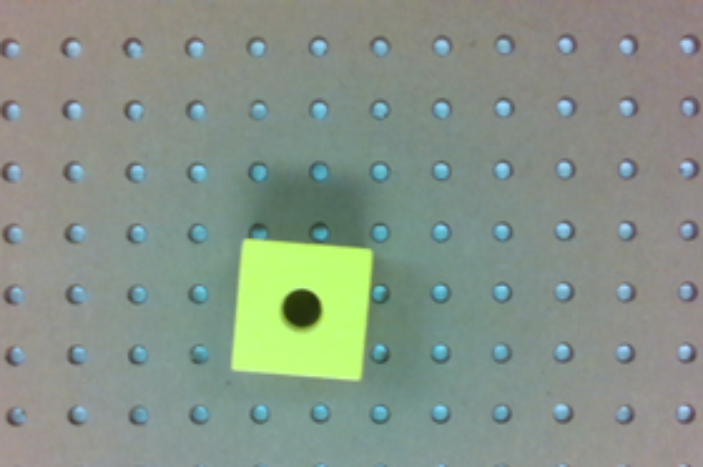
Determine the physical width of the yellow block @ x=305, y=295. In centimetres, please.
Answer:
4.9 centimetres
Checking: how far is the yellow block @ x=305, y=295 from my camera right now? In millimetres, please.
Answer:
307 millimetres
